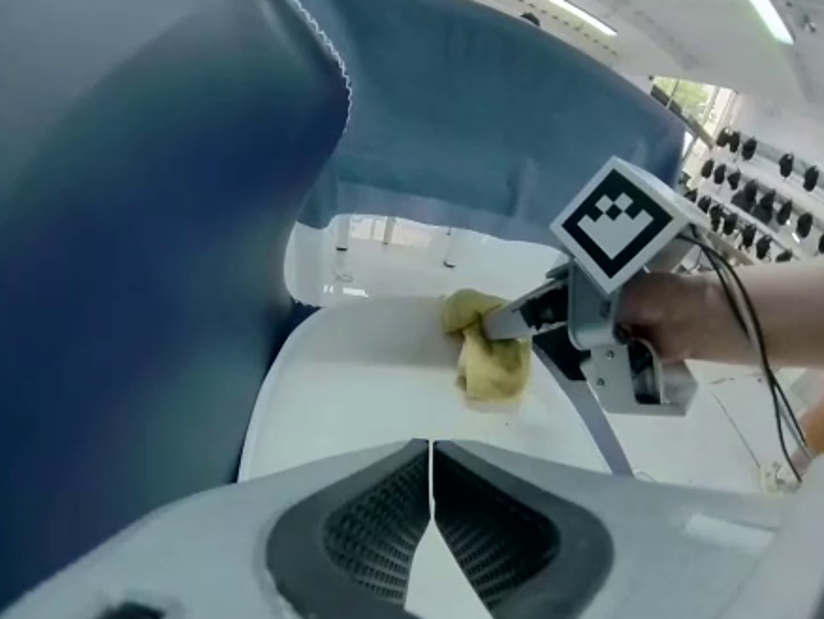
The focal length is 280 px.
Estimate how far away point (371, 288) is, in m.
1.065
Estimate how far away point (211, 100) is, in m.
0.110
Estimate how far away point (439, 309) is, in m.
0.341
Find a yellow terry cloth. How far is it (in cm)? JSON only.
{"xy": [493, 369], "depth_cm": 26.4}
